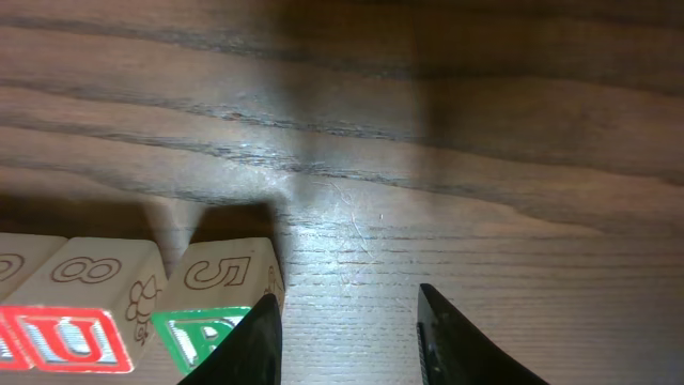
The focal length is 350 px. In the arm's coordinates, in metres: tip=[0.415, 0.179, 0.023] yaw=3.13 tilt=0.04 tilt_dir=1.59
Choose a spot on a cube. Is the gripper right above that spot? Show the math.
Cube: at (227, 273)
Where the gripper would land: (338, 250)
Gap right in the image ≈ -0.034 m
Gap up in the image ≈ 0.004 m
Image right, in the arm's axes = (cos(yaw), sin(yaw)) = (cos(3.13), sin(3.13)) = (-1.000, 0.012)
Image up, in the arm's axes = (-sin(yaw), cos(yaw)) = (-0.012, -1.000)
Move = gap right * image right + gap up * image up = -0.034 * (-1.000, 0.012) + 0.004 * (-0.012, -1.000) = (0.034, -0.004) m
New position = tip + move = (0.415, 0.179) + (0.034, -0.004) = (0.449, 0.175) m
Distance to move = sqrt(0.034^2 + (-0.004)^2) = 0.034 m
Lined up (within 0.02 m)? 0.034 >= 0.02, so no
